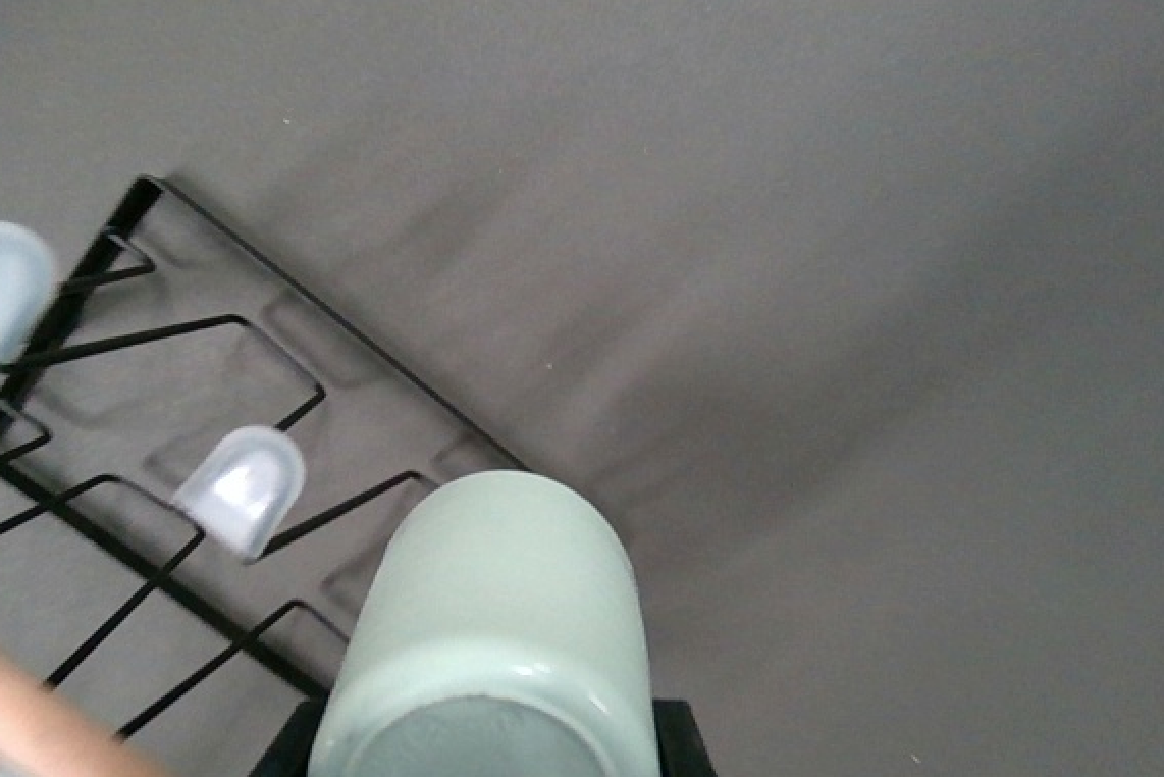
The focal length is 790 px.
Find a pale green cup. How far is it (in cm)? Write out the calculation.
Location: (486, 773)
Endpoints: (327, 713), (651, 713)
Span in the image = 651 - 327 = 324 px
Actual span ~ 5.2 cm
Depth = focal length * actual span / span in the image = 790 * 5.2 / 324 = 12.7 cm
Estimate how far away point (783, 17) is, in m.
0.283
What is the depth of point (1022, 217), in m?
0.300
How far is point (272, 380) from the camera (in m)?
0.308
